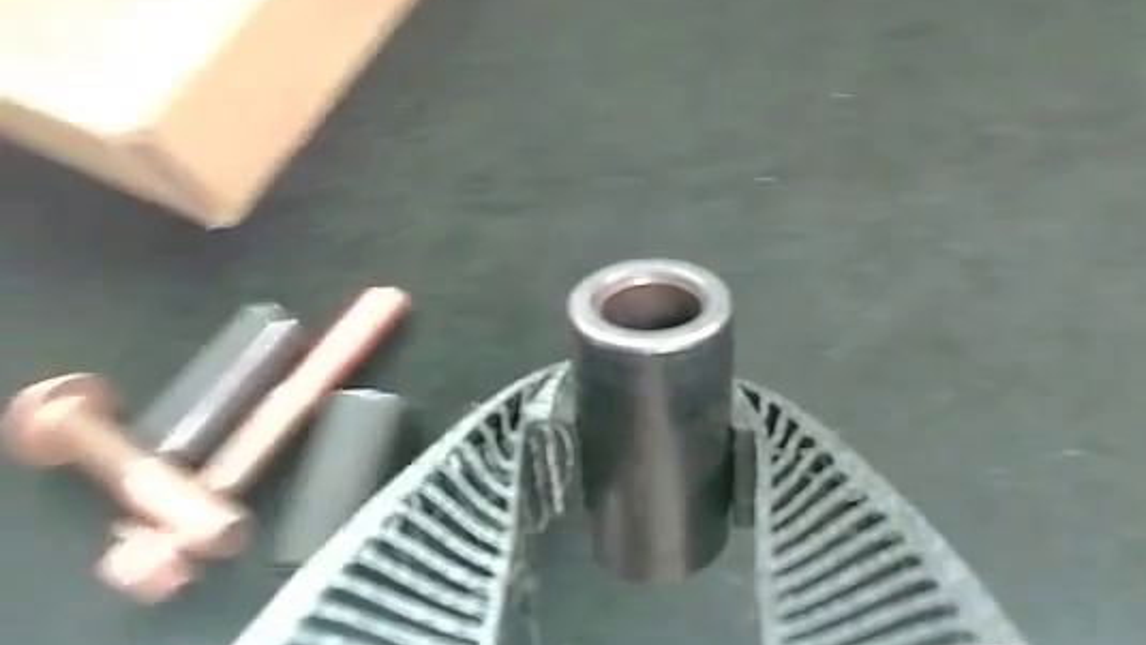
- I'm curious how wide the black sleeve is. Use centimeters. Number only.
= 1.8
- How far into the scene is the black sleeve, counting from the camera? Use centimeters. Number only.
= 10.6
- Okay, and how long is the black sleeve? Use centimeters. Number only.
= 4.0
